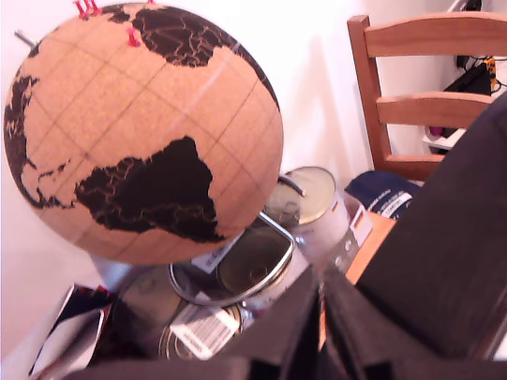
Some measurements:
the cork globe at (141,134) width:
221 mm
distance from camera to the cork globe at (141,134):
303 mm
